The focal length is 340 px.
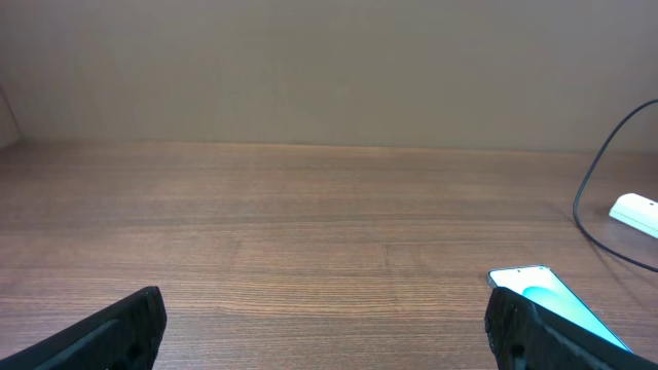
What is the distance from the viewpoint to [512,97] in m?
0.60

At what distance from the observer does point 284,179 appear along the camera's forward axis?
1.668 feet

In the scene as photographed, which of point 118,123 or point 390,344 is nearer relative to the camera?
point 390,344

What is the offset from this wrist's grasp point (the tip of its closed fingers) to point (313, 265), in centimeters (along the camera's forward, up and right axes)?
(25.5, -5.1, -1.8)

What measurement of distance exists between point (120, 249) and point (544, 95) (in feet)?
2.29

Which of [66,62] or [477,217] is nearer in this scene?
[477,217]

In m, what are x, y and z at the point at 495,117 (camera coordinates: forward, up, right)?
(0.616, 0.125, 0.305)

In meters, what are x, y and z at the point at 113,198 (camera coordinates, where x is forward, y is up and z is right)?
(0.442, -0.019, -0.291)

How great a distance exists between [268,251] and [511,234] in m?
0.30

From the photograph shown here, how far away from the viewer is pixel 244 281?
0.33m

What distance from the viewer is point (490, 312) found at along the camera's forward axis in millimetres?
95

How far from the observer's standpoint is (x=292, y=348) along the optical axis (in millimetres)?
267

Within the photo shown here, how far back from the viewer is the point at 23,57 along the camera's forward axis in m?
0.55

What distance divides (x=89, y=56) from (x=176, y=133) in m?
0.18

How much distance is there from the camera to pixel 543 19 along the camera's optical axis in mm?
530

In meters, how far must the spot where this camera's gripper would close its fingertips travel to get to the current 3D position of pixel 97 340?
0.06

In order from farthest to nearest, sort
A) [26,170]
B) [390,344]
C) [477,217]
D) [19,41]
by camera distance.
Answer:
[19,41], [26,170], [477,217], [390,344]

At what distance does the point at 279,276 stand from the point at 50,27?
21.89 inches

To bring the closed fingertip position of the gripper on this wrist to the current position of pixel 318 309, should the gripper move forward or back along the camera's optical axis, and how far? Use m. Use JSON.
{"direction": "forward", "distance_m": 0.206}

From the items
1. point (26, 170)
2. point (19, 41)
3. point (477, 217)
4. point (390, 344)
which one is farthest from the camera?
point (19, 41)

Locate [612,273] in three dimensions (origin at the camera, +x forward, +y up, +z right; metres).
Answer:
(0.358, -0.097, 0.306)

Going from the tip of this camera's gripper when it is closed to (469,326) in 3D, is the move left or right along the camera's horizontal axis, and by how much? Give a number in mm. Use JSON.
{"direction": "right", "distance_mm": 123}

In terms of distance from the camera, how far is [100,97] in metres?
0.58

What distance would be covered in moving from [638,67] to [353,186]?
0.55m

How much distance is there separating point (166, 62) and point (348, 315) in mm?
504

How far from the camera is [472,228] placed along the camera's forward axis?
420mm
